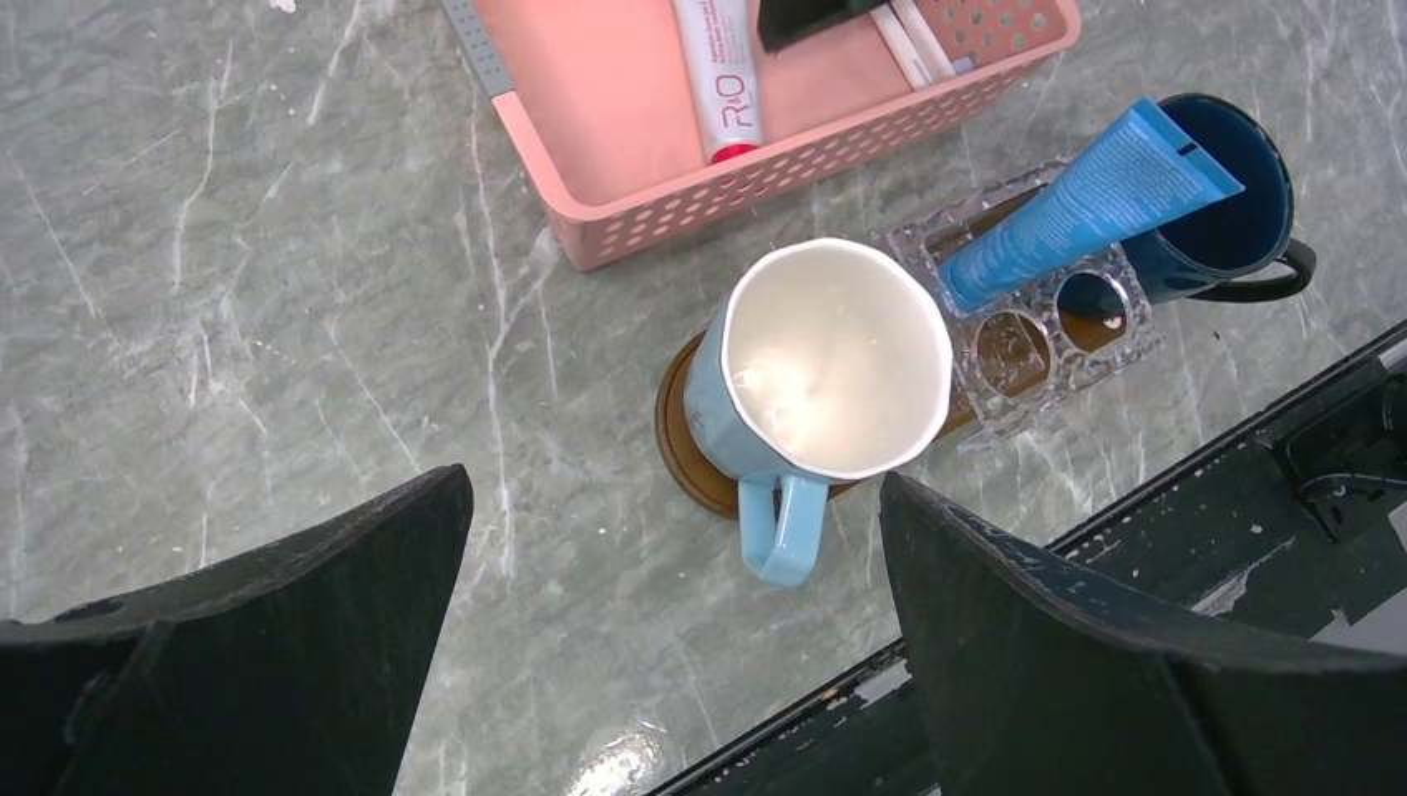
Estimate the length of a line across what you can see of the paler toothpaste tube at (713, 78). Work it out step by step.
Real size ≈ 3.6 cm
Opposite edges: (690, 82), (756, 71)
Size in pixels = sqrt((756 - 690)^2 + (82 - 71)^2) = 67 px
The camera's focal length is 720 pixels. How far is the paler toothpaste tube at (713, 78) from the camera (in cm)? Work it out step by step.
Depth = focal length * real size / size in pixels = 720 * 3.6 / 67 = 38.7 cm
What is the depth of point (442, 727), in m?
0.317
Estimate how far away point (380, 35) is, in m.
0.374
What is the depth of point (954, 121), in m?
0.427
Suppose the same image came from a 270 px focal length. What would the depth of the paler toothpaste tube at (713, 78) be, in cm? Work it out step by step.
Depth = focal length * real size / size in pixels = 270 * 3.6 / 67 = 14.5 cm
